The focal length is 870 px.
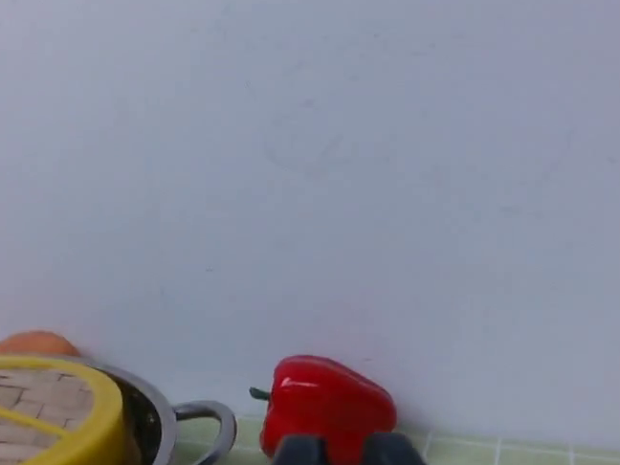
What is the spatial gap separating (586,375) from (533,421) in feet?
0.171

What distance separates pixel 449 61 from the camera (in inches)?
21.35

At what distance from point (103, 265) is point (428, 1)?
308 millimetres

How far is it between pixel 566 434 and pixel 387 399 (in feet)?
0.427

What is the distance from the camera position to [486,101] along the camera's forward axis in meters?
0.545

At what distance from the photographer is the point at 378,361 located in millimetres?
624

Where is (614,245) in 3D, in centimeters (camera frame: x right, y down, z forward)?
(19.4, 0.8, 55.3)

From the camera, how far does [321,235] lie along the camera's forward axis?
604 millimetres

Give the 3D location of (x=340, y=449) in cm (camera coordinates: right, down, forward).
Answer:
(2.0, 14.5, 57.2)

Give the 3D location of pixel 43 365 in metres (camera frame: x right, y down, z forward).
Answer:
(-0.156, 0.078, 0.507)

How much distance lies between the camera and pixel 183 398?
679 millimetres

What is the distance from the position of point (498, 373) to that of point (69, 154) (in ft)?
1.133

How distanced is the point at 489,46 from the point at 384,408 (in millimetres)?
247

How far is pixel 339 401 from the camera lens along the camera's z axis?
1.865 feet

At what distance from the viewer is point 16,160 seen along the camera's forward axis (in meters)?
0.649

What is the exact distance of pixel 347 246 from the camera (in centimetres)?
60.1

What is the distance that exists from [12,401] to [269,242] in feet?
0.737

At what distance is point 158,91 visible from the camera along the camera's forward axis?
600 millimetres
